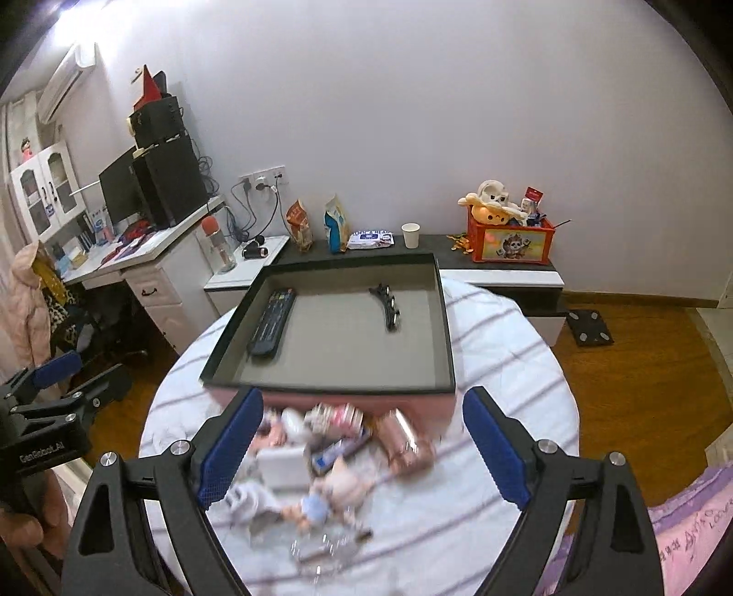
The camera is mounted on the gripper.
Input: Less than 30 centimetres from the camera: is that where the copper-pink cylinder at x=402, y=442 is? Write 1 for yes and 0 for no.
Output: 1
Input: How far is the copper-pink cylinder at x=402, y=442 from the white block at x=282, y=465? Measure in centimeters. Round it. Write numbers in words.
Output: Eleven centimetres.
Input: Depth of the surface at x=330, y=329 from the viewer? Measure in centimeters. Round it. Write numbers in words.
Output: Thirty-nine centimetres.
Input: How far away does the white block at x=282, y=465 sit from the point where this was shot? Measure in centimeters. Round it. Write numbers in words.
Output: Twenty-three centimetres.
